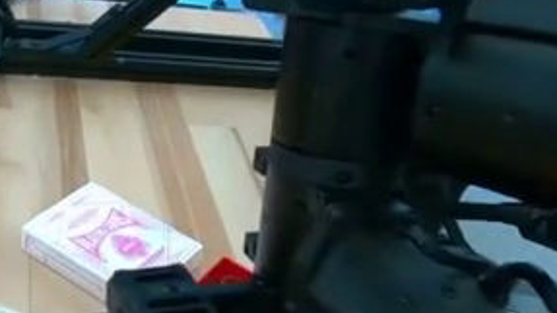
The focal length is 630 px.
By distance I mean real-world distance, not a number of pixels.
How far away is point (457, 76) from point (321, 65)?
0.05 m

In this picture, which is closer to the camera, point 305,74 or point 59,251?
point 305,74

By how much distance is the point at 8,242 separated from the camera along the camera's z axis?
0.37 m

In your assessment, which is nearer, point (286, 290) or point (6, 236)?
point (286, 290)

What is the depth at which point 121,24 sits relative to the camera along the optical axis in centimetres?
54.7

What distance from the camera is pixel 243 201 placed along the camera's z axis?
18.45 inches

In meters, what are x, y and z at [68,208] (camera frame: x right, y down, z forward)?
(-0.132, 0.032, 0.380)

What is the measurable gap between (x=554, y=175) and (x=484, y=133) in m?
0.02

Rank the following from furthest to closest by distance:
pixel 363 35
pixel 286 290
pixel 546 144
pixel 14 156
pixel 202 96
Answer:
pixel 202 96 > pixel 14 156 > pixel 286 290 > pixel 363 35 > pixel 546 144

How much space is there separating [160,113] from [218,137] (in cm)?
5.6

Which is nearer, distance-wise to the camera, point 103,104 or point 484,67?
point 484,67

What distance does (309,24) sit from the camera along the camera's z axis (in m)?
0.23

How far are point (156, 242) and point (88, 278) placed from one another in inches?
1.90

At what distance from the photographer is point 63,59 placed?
1.800 ft

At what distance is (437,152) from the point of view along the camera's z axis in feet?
0.71

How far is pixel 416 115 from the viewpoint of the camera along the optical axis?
21.9 cm

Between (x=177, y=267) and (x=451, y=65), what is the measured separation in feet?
0.47

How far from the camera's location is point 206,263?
0.40 metres

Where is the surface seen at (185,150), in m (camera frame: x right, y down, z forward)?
(-0.076, -0.004, 0.505)

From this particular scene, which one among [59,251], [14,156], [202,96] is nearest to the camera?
[59,251]

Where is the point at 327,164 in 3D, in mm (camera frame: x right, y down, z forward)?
(17, 3, 241)

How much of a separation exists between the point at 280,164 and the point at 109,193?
0.614ft

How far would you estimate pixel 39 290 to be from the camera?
34.4 centimetres
